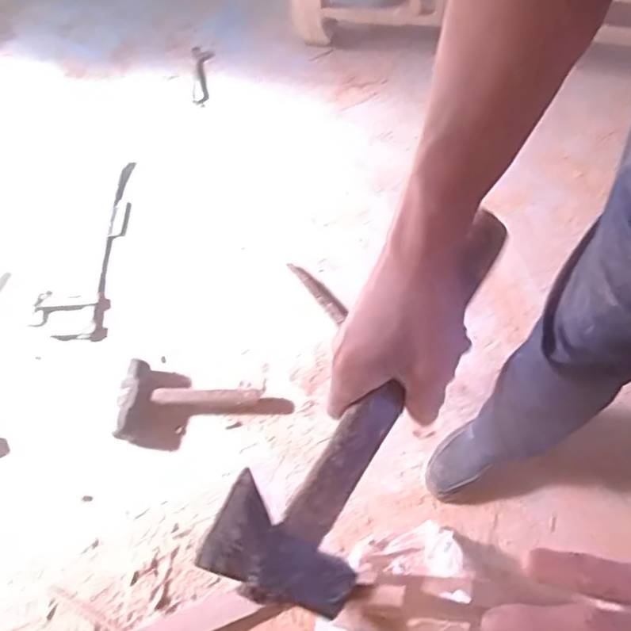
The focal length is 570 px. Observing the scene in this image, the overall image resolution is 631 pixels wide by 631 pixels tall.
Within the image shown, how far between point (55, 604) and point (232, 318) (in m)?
0.662

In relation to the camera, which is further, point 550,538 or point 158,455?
point 158,455

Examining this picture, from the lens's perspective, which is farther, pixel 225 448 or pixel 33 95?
pixel 33 95

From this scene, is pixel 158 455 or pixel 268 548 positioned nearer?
pixel 268 548

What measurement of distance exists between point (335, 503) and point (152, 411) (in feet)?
2.903

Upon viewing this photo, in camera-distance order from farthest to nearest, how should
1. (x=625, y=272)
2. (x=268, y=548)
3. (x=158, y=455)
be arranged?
(x=158, y=455), (x=625, y=272), (x=268, y=548)

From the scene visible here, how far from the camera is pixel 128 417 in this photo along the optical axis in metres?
1.138

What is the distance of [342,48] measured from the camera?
1839mm

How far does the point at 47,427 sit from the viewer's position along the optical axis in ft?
3.947

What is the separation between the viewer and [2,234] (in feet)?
4.636

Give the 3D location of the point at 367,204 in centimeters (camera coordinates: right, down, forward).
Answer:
(13.7, -29.2, 150.0)

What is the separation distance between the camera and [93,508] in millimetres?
1112

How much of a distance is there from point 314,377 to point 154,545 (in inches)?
17.84

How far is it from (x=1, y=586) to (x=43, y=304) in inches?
23.73

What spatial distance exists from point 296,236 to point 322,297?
0.698 ft

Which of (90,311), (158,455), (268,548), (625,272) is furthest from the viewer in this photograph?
(90,311)

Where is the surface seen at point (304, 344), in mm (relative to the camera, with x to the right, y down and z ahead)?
(-24, 65, 1278)

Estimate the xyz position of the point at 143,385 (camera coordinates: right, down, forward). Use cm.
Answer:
(-35.9, 14.7, 118.7)

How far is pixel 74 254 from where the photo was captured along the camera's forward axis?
1.397m

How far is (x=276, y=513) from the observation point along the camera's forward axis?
1.070m

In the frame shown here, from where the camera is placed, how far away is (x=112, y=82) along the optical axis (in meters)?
1.735

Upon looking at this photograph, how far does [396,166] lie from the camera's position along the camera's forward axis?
1.551 m

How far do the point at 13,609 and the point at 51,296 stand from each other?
0.671 meters
